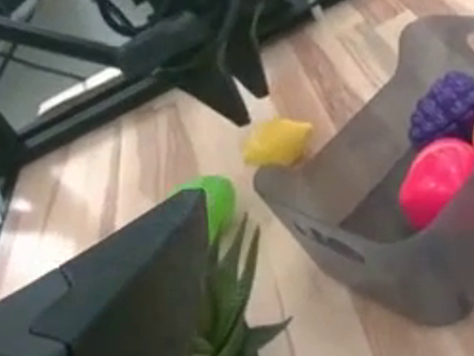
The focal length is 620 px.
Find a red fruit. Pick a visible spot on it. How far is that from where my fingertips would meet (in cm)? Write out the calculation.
Where the fingertips would meet: pixel (366, 207), depth ≈ 10.9 cm
Red fruit: pixel (436, 177), depth ≈ 37.0 cm
Forward = object depth - fingertip depth = 37.0 - 10.9 = 26.1 cm
Right of the fingertips ≈ 6.7 cm
Down from the fingertips ≈ 2.6 cm
Total distance = √(forward² + right² + down²) = √(26.1² + 6.7² + 2.6²) = 27.1 cm
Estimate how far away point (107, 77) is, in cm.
83.0
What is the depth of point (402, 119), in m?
0.473
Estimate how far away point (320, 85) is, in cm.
62.1
